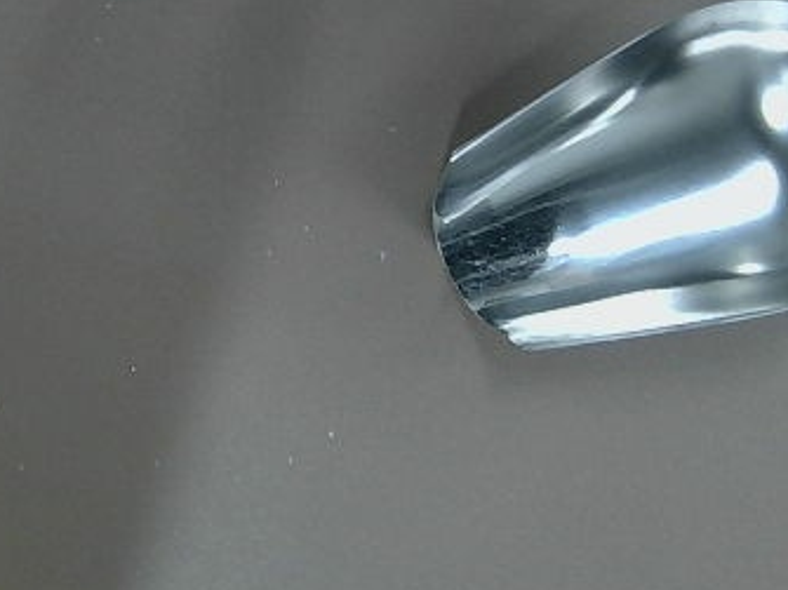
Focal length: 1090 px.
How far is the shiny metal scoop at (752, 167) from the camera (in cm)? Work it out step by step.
Physical size ≈ 9.9 cm
Edges: (726, 4), (775, 310)
Apparent size = √((775 - 726)² + (310 - 4)²) = 310 px
Depth = focal length × physical size / apparent size = 1090 × 9.9 / 310 = 34.8 cm
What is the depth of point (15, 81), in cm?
36.9
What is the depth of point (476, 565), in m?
0.365
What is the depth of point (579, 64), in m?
0.369
